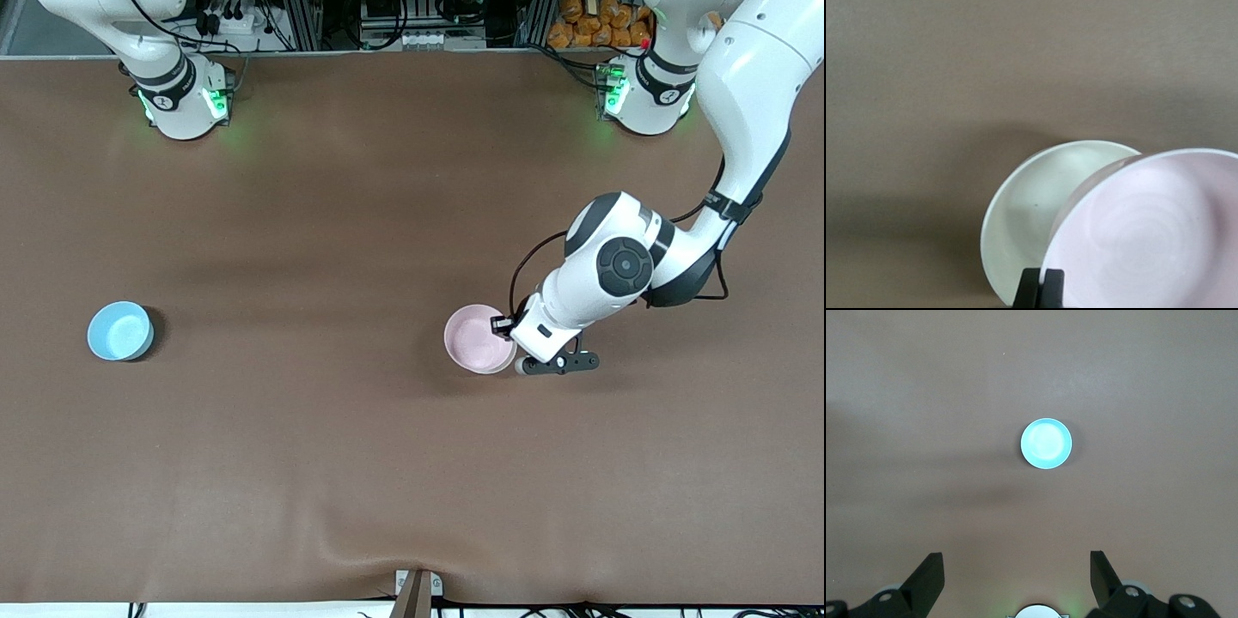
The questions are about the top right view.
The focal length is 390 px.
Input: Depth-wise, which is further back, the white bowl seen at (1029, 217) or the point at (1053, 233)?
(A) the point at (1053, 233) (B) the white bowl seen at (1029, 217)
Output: (B)
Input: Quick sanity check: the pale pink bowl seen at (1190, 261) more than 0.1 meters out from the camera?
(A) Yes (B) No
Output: (A)
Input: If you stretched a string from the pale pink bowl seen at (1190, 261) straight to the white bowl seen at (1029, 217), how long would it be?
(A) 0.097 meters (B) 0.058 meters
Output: (A)
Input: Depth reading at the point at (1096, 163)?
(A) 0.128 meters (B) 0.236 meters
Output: (B)
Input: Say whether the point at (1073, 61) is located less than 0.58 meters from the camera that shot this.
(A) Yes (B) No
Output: (A)
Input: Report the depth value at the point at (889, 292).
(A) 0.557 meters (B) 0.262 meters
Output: (B)
